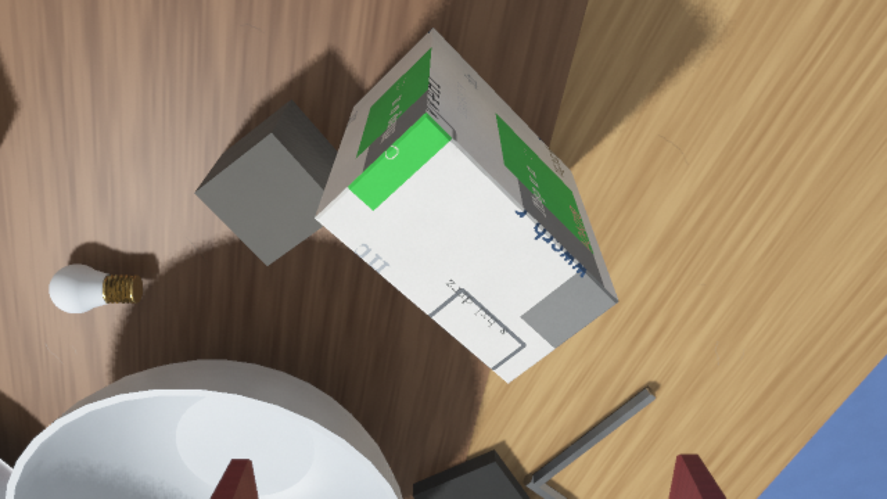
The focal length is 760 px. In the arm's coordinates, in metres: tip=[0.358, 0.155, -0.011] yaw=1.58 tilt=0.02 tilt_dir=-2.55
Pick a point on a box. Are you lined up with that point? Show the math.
Box: at (466, 211)
Spot straight below the gripper: (459, 269)
Error right in the picture ≈ 0.002 m
Error up in the picture ≈ 0.017 m
Picture right, in the arm's axes = (cos(yaw), sin(yaw)) = (cos(1.58), sin(1.58)) = (-0.009, 1.000)
Picture up, in the arm's axes = (-sin(yaw), cos(yaw)) = (-1.000, -0.009)
Move = error right * picture right + error up * picture up = 0.002 * (-0.009, 1.000) + 0.017 * (-1.000, -0.009) = (-0.017, 0.002) m
New position = tip + move = (0.358, 0.155) + (-0.017, 0.002) = (0.341, 0.157) m
Distance to move = sqrt((-0.017)^2 + 0.002^2) = 0.017 m
Lined up (within 0.02 m)? 0.017 < 0.02, so yes
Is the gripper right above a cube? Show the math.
Cube: at (272, 183)
Spot straight below the gripper: (459, 269)
Error right in the picture ≈ -0.063 m
Error up in the picture ≈ 0.000 m
Picture right, in the arm's axes = (cos(yaw), sin(yaw)) = (cos(1.58), sin(1.58)) = (-0.009, 1.000)
Picture up, in the arm's axes = (-sin(yaw), cos(yaw)) = (-1.000, -0.009)
Move = error right * picture right + error up * picture up = -0.063 * (-0.009, 1.000) + 0.000 * (-1.000, -0.009) = (0.001, -0.063) m
New position = tip + move = (0.358, 0.155) + (0.001, -0.063) = (0.359, 0.092) m
Distance to move = sqrt(0.001^2 + (-0.063)^2) = 0.063 m
Lined up (within 0.02 m)? 0.063 >= 0.02, so no
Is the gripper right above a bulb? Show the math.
Bulb: at (92, 289)
Spot straight below the gripper: (459, 269)
Error right in the picture ≈ -0.147 m
Error up in the picture ≈ -0.054 m
Picture right, in the arm's axes = (cos(yaw), sin(yaw)) = (cos(1.58), sin(1.58)) = (-0.009, 1.000)
Picture up, in the arm's axes = (-sin(yaw), cos(yaw)) = (-1.000, -0.009)
Move = error right * picture right + error up * picture up = -0.147 * (-0.009, 1.000) + (-0.054) * (-1.000, -0.009) = (0.055, -0.147) m
New position = tip + move = (0.358, 0.155) + (0.055, -0.147) = (0.413, 0.008) m
Distance to move = sqrt(0.055^2 + (-0.147)^2) = 0.157 m
Lined up (within 0.02 m)? 0.157 >= 0.02, so no
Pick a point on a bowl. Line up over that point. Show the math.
Bowl: at (203, 440)
Spot straight below the gripper: (459, 269)
Error right in the picture ≈ -0.120 m
Error up in the picture ≈ -0.145 m
Picture right, in the arm's axes = (cos(yaw), sin(yaw)) = (cos(1.58), sin(1.58)) = (-0.009, 1.000)
Picture up, in the arm's axes = (-sin(yaw), cos(yaw)) = (-1.000, -0.009)
Move = error right * picture right + error up * picture up = -0.120 * (-0.009, 1.000) + (-0.145) * (-1.000, -0.009) = (0.146, -0.119) m
New position = tip + move = (0.358, 0.155) + (0.146, -0.119) = (0.504, 0.036) m
Distance to move = sqrt(0.146^2 + (-0.119)^2) = 0.188 m
Lined up already (within 0.02 m)? 0.188 >= 0.02, so no
